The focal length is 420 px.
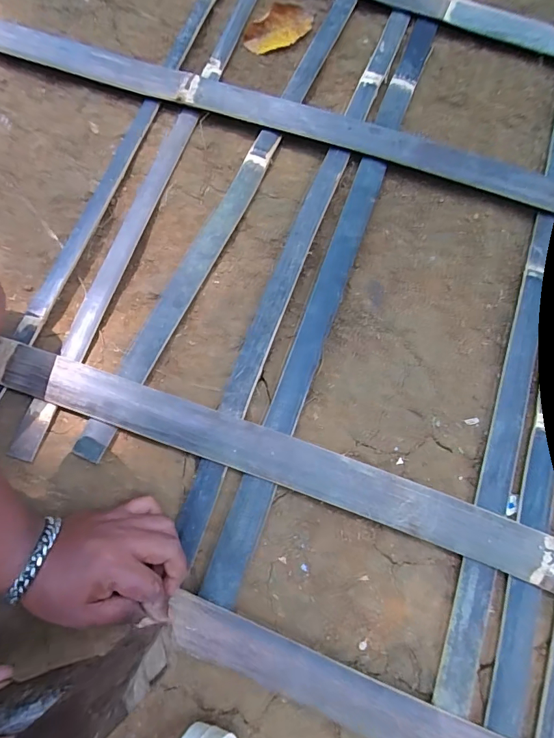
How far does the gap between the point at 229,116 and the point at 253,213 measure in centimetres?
13.9

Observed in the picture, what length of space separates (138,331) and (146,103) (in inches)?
12.76

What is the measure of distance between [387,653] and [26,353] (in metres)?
0.454

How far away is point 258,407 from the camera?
43.7 centimetres

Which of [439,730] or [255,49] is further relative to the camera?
[255,49]

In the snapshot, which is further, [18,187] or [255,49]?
[255,49]

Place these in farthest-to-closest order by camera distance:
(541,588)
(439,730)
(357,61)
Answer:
(357,61) > (541,588) > (439,730)

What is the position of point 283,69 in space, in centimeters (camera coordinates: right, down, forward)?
(1.0, -42.3, 58.9)

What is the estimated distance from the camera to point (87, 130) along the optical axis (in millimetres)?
546

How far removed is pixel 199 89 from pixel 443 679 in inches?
27.19

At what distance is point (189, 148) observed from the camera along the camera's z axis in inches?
21.29

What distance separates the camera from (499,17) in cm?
58.7

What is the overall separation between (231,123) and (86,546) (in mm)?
514

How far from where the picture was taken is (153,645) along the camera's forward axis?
27.5 cm

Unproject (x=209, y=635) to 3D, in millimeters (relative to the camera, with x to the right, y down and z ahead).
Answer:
(-58, 230, 360)

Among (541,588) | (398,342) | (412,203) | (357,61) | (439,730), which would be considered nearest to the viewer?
(439,730)

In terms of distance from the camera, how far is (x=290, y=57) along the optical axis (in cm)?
59.4

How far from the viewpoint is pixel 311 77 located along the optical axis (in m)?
0.574

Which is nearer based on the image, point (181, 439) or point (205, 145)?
point (181, 439)

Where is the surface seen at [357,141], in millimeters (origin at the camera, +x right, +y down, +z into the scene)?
(100, -282, 516)

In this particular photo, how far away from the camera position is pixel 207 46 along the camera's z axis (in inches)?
23.55

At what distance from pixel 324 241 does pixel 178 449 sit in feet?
0.968

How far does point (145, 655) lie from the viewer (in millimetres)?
262
